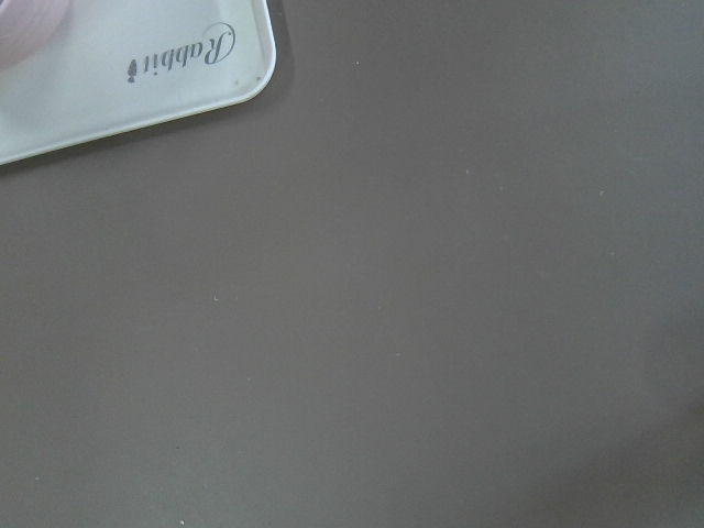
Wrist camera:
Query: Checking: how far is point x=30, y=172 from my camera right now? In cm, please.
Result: 40.0 cm
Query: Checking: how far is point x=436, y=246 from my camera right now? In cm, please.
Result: 37.6 cm
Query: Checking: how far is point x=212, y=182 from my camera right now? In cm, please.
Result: 38.7 cm
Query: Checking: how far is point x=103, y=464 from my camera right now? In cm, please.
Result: 40.9 cm
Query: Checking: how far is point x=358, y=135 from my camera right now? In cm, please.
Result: 37.6 cm
